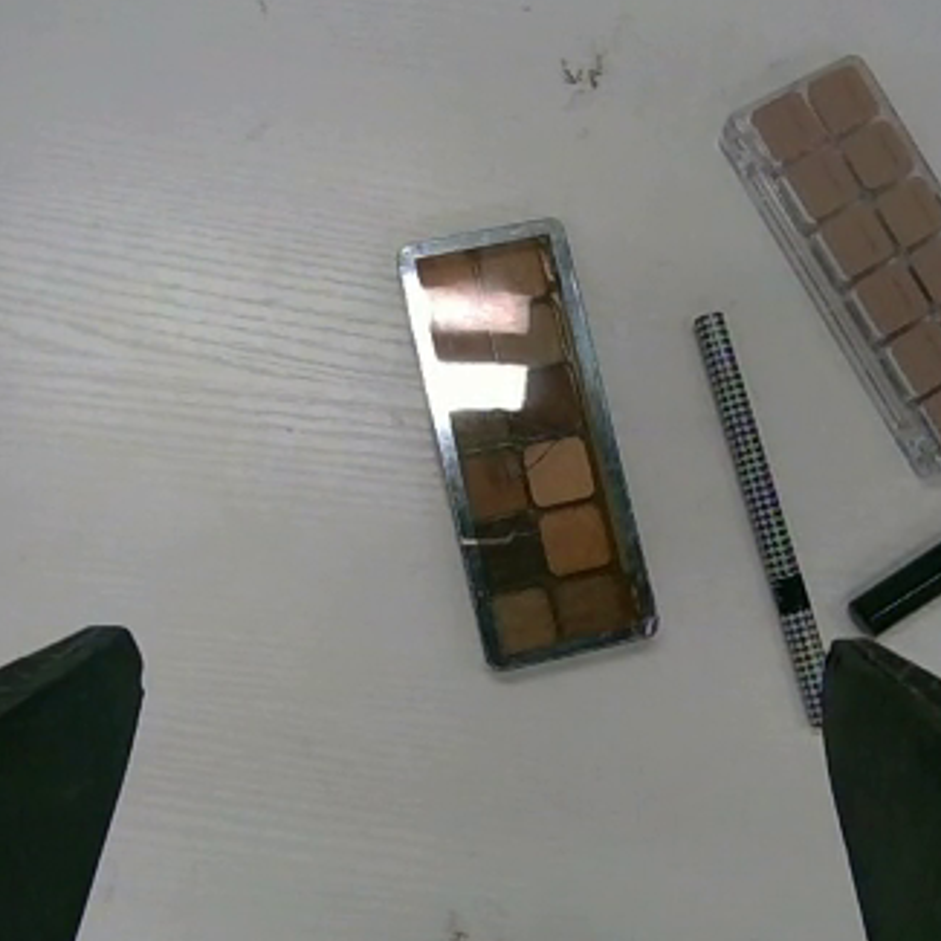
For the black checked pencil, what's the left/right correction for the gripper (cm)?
6.4 centimeters to the right or so.
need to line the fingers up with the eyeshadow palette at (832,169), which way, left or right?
Right, I think.
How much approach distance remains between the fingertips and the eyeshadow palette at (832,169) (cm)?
About 22.8 centimeters, forward only.
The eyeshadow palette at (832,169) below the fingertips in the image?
No.
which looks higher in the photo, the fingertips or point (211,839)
The fingertips are higher in the photo.
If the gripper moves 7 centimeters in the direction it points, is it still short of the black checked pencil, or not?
yes
